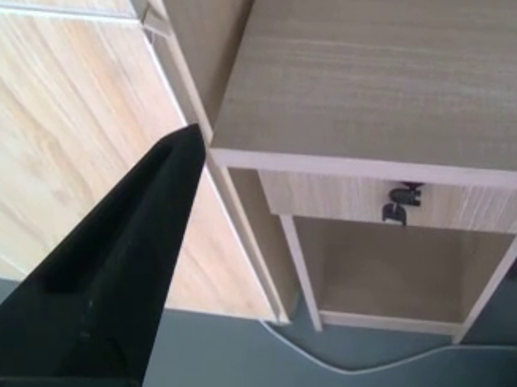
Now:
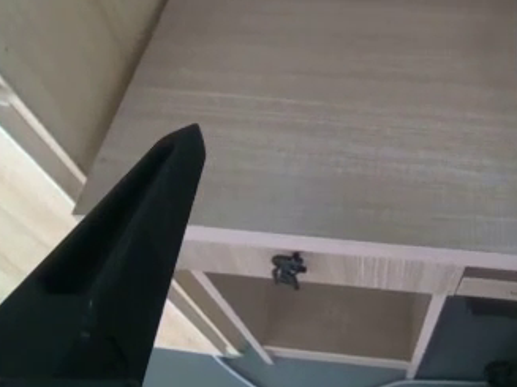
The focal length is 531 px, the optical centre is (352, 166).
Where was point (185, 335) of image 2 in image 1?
[246, 298]
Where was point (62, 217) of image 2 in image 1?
hidden
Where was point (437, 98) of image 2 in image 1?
out of view
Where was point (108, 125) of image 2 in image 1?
[224, 72]
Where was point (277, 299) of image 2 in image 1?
[334, 262]
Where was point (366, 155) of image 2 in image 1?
[477, 96]
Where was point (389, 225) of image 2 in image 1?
[508, 155]
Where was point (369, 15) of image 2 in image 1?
out of view
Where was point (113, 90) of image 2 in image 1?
[228, 40]
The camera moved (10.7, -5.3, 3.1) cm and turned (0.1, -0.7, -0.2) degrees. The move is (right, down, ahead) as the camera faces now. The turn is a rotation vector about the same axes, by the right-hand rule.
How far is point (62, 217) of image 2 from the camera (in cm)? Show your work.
In image 1: hidden, so can't triangulate
Depth by eye ~ 50.4 cm
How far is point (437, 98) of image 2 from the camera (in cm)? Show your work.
In image 1: out of view, so can't triangulate
Depth by eye ~ 47.9 cm
